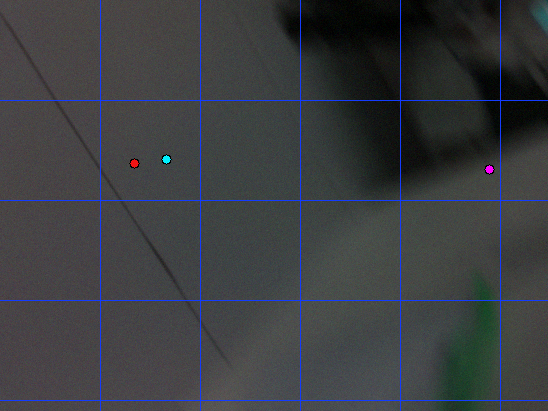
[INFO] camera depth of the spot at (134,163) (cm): 60.4
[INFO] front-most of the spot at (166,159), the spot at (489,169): spot at (166,159)
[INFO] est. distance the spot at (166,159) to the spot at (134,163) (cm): 4.8
